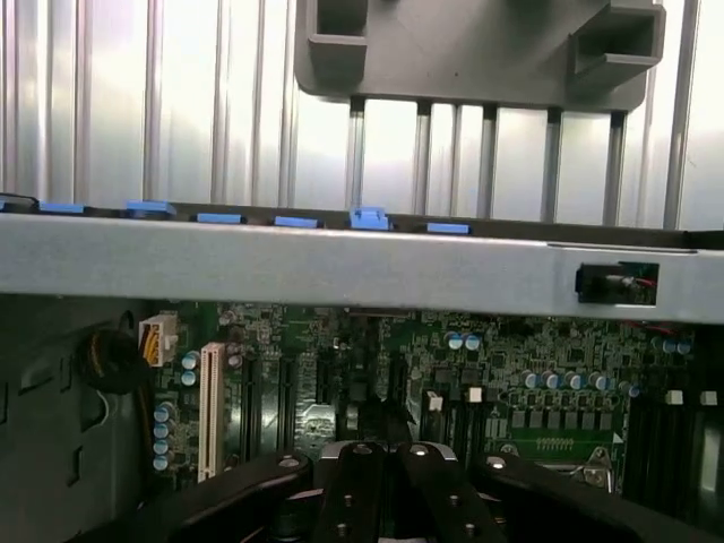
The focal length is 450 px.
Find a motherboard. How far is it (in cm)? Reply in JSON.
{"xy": [541, 389], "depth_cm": 25.6}
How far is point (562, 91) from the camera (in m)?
0.26
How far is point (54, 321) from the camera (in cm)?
17.0
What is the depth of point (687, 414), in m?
0.25
